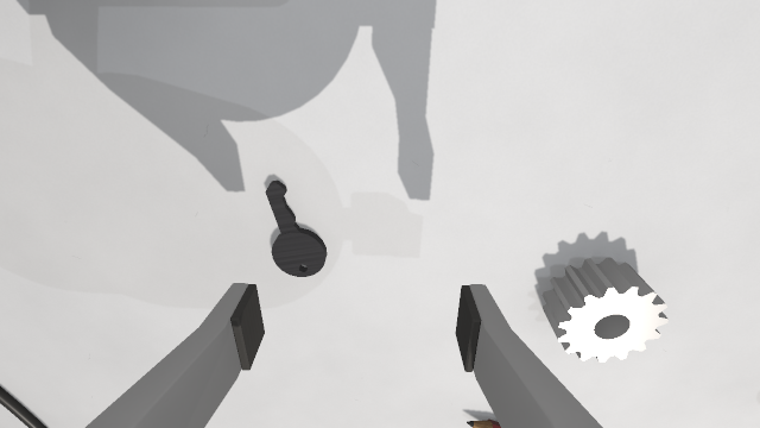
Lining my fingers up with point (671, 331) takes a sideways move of 143 millimetres right.
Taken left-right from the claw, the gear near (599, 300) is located 91 millimetres right.
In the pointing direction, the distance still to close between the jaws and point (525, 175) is 39 millimetres.
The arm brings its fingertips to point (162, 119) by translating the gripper 73 millimetres left, 51 millimetres up and 44 millimetres forward.
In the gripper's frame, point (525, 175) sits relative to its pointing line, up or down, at 31 millimetres up.
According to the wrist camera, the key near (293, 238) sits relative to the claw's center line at 3 millimetres up.
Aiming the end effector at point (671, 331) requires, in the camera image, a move down.
